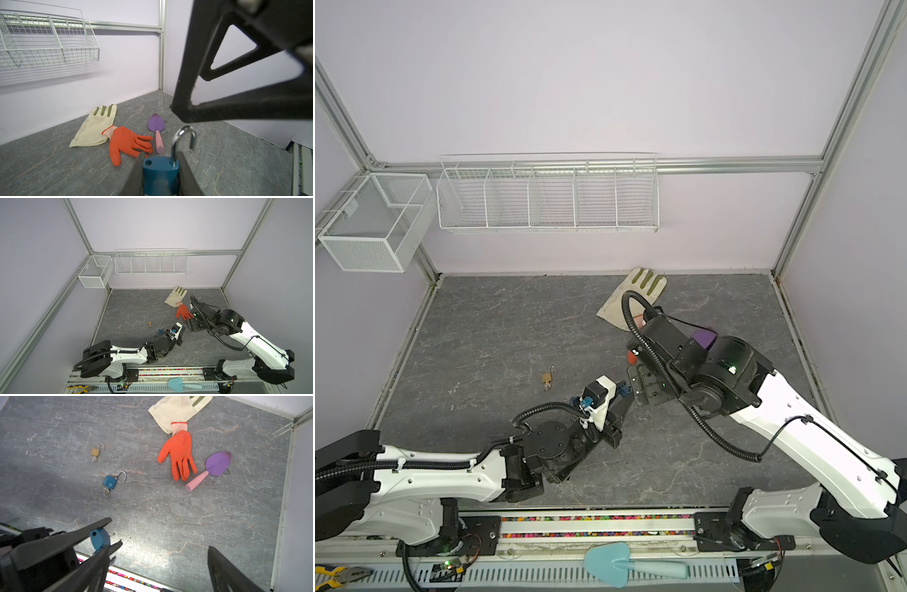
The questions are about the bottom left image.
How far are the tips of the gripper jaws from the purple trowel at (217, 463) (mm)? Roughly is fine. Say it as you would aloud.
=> four hundred two millimetres
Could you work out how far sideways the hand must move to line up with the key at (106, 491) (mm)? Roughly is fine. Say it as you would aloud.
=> one hundred seventy-eight millimetres to the left
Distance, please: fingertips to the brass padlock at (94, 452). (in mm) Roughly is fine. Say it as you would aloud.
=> four hundred sixteen millimetres
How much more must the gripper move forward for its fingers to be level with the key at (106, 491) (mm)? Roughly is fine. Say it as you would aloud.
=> two hundred seventy-nine millimetres
